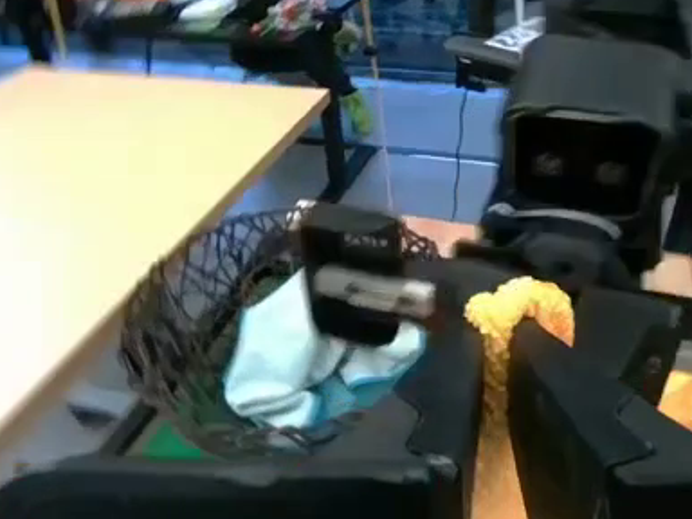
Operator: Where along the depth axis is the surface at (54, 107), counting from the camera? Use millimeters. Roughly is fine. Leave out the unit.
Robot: 1212
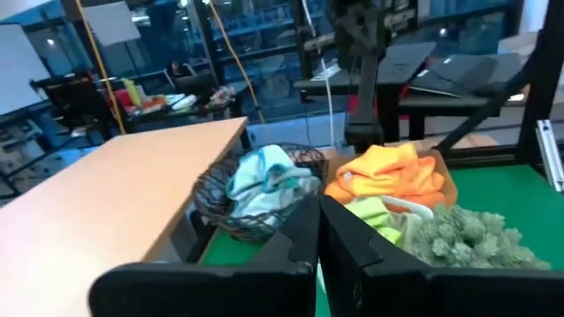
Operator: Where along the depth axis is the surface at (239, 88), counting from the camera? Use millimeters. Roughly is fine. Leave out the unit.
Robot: 2408
